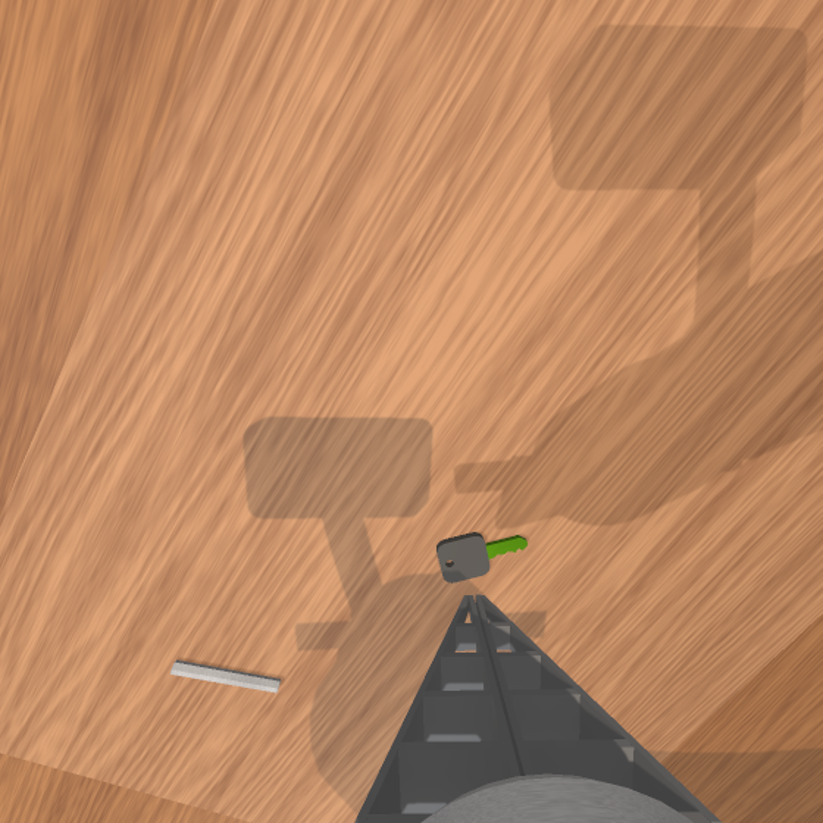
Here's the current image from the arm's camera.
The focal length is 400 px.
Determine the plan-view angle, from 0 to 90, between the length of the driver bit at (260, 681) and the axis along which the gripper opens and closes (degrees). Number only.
22
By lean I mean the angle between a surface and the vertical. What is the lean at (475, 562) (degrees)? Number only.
90
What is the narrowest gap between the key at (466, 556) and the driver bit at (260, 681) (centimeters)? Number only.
10.3
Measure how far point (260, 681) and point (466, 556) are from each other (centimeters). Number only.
12.5
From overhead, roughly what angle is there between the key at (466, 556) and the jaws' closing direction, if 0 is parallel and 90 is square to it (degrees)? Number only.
11
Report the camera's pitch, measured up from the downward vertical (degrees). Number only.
19
